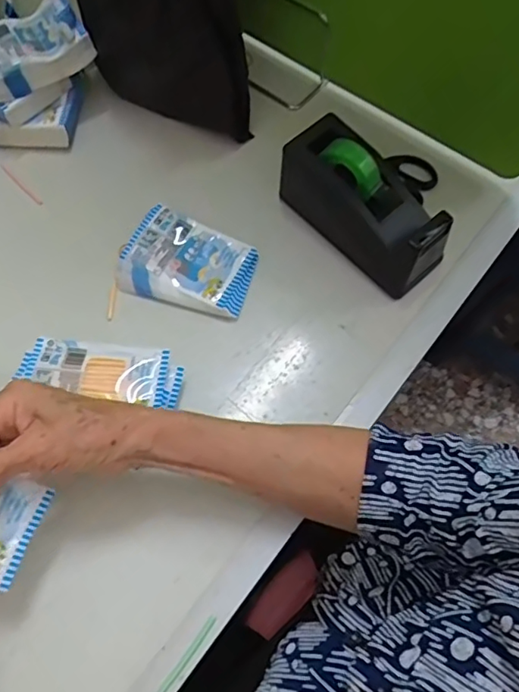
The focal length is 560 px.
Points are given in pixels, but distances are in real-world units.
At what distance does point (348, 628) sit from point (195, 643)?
0.370 feet

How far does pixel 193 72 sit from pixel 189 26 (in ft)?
0.136

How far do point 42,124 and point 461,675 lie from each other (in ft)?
1.789

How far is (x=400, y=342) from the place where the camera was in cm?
48.5

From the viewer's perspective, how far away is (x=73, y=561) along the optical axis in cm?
40.8

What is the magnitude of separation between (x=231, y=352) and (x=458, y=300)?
21.3 cm

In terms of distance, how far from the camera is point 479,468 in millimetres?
343

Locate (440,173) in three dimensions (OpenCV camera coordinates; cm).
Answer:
(17.3, -16.4, 53.6)

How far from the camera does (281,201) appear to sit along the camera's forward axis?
20.59 inches

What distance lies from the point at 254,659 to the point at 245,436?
32.2 centimetres

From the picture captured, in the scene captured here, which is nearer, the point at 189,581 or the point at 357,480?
the point at 357,480

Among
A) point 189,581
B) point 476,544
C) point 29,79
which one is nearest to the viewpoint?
point 476,544

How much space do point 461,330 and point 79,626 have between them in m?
0.873

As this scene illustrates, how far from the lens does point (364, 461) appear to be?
0.359 m

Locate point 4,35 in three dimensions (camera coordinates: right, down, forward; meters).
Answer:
(-0.233, -0.283, 0.510)

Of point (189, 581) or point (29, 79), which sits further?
point (29, 79)

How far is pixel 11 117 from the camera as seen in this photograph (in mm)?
515

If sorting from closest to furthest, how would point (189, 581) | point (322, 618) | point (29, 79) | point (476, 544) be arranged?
point (476, 544) → point (189, 581) → point (322, 618) → point (29, 79)

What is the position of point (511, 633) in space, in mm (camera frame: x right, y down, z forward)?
(125, 143, 279)

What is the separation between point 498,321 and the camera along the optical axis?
46.90 inches

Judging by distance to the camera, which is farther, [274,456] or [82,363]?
[82,363]

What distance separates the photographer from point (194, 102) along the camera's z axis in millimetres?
518

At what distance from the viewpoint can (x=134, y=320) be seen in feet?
1.554
